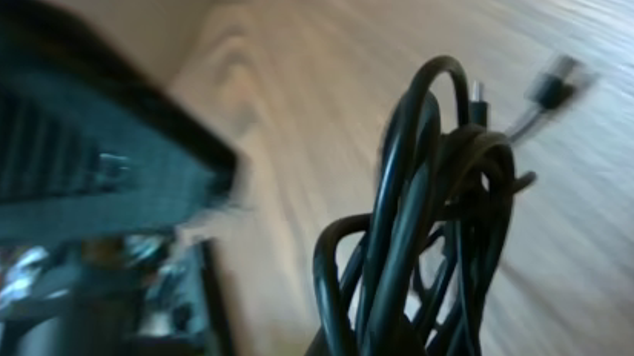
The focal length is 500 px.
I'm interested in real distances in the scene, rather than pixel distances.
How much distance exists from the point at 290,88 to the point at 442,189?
0.41 m

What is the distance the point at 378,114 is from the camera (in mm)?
369

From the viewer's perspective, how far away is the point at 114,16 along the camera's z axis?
0.76 meters

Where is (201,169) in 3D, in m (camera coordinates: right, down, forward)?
(-0.024, -0.002, 0.107)

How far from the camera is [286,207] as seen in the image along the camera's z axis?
17.24 inches

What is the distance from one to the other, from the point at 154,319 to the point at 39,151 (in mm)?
442

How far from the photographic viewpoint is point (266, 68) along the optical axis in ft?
1.81

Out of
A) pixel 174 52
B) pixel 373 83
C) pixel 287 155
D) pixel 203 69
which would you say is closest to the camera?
pixel 373 83

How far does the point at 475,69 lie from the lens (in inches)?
11.92

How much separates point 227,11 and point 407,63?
1.418 ft

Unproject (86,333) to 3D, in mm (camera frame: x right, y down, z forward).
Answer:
(-152, 103, 355)

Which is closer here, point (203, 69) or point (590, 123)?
point (590, 123)

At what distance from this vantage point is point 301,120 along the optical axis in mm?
458

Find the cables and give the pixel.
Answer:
(425, 209)

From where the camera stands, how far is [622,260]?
0.670ft

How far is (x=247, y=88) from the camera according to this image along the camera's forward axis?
57.9 centimetres

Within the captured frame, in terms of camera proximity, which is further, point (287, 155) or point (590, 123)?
point (287, 155)

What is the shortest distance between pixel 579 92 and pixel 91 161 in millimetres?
228
